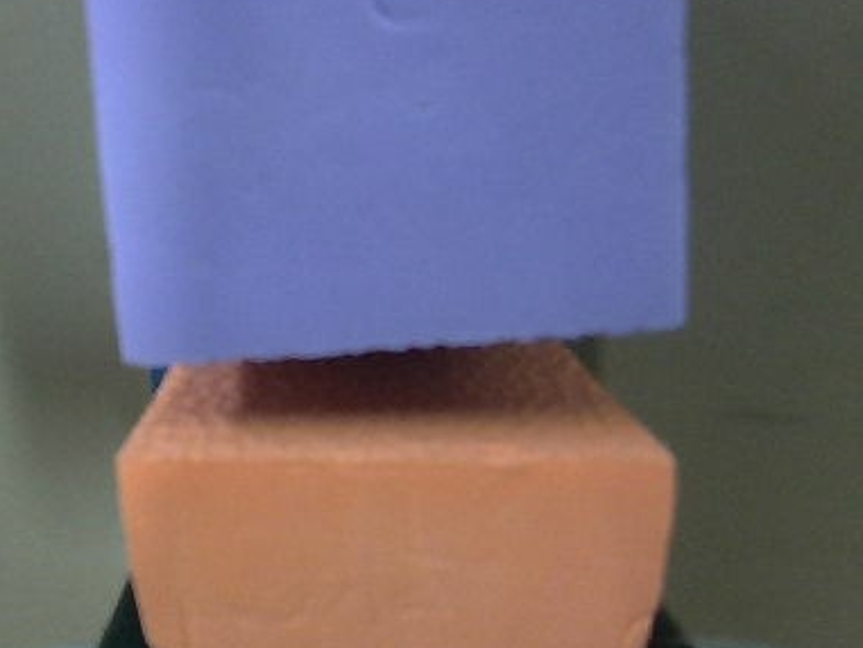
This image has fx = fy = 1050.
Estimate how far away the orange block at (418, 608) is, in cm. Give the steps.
Physical size ≈ 5.6 cm
Edges: (139, 608), (658, 608)
Size in pixels = 658 - 139 = 519 px
Distance from the camera = focal length · physical size / size in pixels = 1050 · 5.6 / 519 = 11.3 cm
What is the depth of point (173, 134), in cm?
9.8
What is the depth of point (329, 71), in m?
0.097
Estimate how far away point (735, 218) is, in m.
0.166
